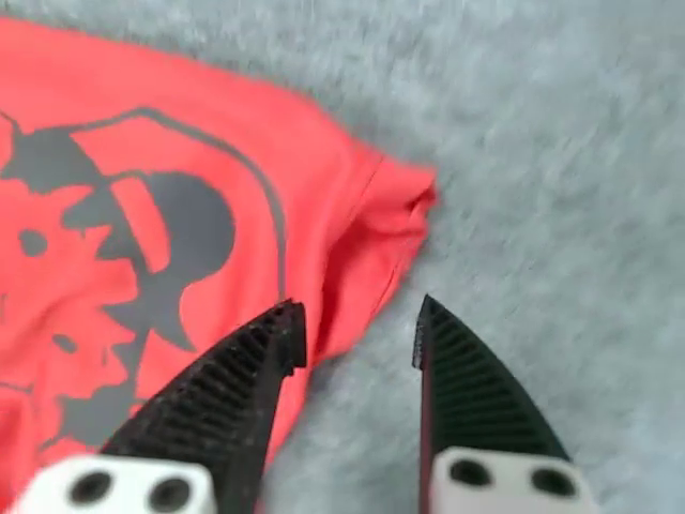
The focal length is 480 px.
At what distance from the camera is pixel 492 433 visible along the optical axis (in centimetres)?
8.5

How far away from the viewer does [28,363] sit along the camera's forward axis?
18.6cm

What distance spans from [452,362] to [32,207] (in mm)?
160

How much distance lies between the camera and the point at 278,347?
0.381 ft

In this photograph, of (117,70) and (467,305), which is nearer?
(117,70)

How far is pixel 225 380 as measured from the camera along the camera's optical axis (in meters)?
0.100

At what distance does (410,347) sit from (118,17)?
0.532ft

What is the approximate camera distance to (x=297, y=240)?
0.577 feet

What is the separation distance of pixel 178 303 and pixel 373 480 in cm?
11.0

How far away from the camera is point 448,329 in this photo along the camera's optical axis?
4.67 inches

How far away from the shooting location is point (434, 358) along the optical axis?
0.353 ft

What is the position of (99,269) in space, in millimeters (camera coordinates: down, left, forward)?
(7, 89, 184)

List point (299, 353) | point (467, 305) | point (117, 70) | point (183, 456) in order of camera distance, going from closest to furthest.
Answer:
point (183, 456) < point (299, 353) < point (117, 70) < point (467, 305)

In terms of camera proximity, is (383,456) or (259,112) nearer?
(259,112)

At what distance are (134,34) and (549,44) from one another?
15.0cm

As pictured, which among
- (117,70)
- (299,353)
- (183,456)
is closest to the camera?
(183,456)

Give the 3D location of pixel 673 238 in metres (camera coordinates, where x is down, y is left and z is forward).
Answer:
(-0.005, -0.138, 0.199)

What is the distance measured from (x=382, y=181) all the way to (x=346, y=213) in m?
0.018

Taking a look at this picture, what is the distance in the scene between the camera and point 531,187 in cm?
19.1

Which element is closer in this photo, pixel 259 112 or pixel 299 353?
pixel 299 353

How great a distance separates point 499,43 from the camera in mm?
181

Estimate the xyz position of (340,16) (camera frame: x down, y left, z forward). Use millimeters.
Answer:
(-84, -2, 175)

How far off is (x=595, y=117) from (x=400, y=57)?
79mm
